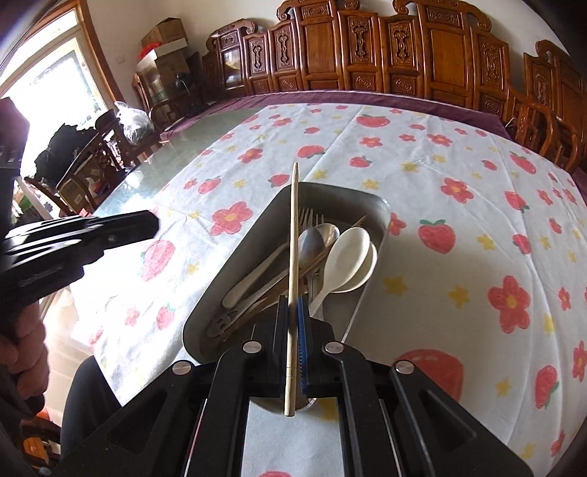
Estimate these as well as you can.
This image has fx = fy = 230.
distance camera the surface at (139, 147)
131.8 centimetres
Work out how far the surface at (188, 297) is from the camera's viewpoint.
25.0 centimetres
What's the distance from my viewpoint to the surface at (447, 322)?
16.8 centimetres
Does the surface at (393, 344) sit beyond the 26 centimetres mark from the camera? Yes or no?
no
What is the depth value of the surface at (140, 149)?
132.6 centimetres
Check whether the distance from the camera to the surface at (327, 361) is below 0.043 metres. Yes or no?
no
